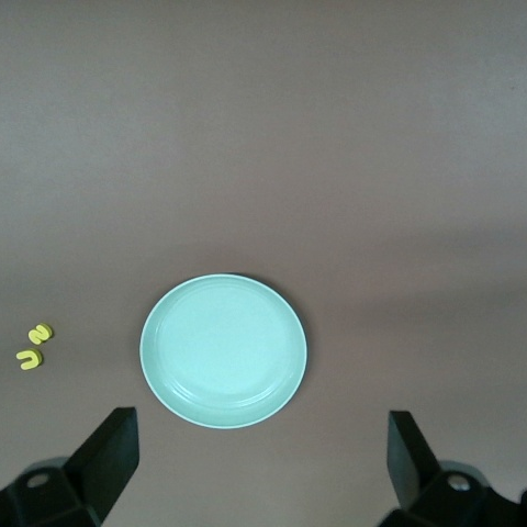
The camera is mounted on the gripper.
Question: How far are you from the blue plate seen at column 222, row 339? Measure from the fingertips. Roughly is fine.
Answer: 0.37 m

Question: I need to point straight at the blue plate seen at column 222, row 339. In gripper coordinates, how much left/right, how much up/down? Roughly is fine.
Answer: 0.08 m left, then 0.07 m down

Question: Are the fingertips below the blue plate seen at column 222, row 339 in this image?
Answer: yes

